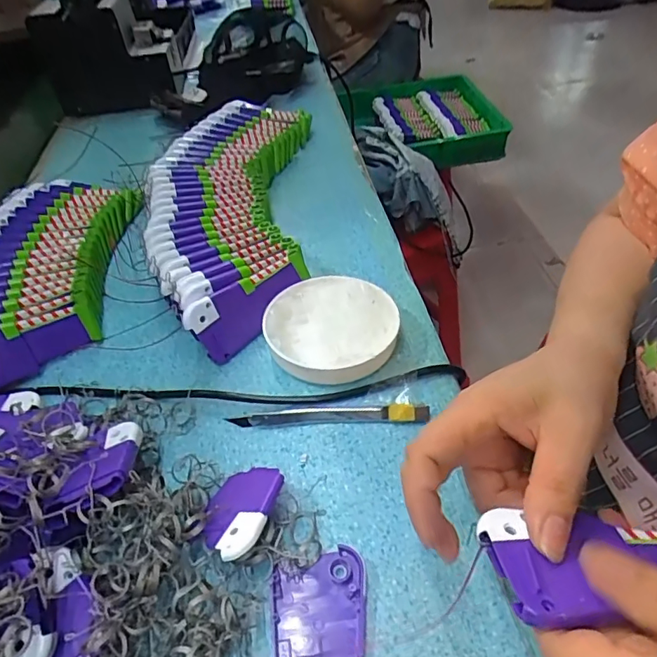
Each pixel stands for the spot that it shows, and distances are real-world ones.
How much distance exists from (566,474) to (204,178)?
45.9 cm

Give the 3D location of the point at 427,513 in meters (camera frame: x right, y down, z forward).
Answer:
(0.047, 0.088, 0.235)

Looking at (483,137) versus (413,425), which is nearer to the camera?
(413,425)

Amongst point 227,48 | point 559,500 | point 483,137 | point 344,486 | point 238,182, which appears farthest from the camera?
point 483,137

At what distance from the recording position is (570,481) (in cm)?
22.1

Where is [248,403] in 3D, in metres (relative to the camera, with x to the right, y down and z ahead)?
(-0.060, 0.056, 0.371)

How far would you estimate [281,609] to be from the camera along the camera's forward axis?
0.898 ft

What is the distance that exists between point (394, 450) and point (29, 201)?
46.4cm

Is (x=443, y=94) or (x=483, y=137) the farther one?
(x=443, y=94)

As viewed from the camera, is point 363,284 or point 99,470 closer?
point 99,470

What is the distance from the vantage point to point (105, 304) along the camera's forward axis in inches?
18.15

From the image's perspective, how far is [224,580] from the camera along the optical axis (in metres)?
0.27

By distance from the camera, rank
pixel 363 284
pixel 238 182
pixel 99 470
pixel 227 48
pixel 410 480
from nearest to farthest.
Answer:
1. pixel 410 480
2. pixel 99 470
3. pixel 363 284
4. pixel 238 182
5. pixel 227 48

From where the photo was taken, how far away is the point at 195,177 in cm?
53.6

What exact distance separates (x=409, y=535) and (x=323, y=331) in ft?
0.55

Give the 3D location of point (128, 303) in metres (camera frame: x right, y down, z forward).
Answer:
(-0.178, -0.022, 0.441)

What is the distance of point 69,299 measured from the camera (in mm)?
420

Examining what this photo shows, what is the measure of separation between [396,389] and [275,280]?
141 millimetres

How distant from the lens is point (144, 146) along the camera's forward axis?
0.71 meters

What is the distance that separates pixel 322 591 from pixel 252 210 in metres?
0.35

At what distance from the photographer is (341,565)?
0.28 m

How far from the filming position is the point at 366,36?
1.31 meters

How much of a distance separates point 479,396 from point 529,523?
61 mm
